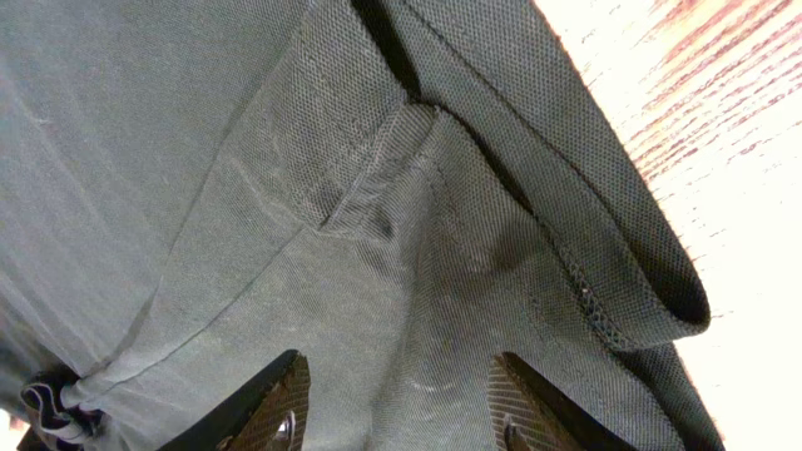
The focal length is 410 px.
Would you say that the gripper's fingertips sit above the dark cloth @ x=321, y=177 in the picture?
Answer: no
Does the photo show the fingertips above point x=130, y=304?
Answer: no
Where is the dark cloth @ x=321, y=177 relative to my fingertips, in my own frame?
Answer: 2.3 centimeters left, 3.2 centimeters up, 4.7 centimeters forward
